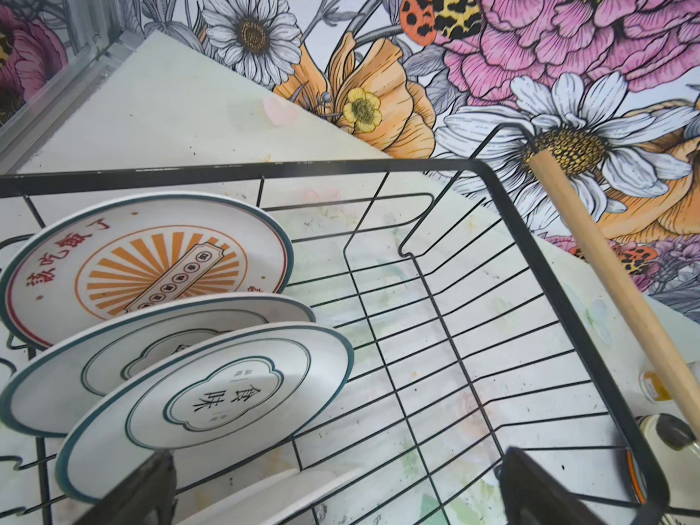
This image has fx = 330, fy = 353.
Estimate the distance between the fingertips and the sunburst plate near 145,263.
18.7 cm
